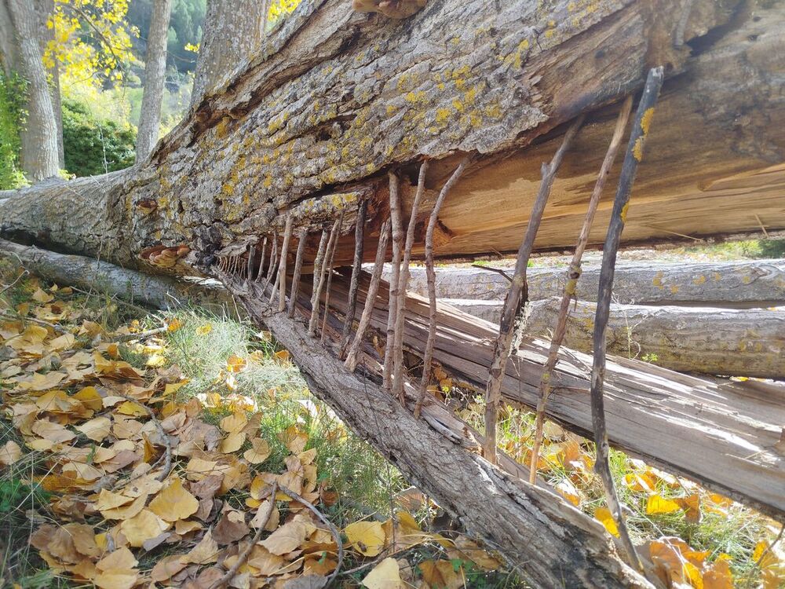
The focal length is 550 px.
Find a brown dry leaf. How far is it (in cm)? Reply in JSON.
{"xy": [174, 503], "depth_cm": 97.6}
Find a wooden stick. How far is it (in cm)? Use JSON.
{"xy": [603, 302], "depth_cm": 71.3}
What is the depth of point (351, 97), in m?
0.996
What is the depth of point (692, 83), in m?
0.713
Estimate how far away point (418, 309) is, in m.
1.256
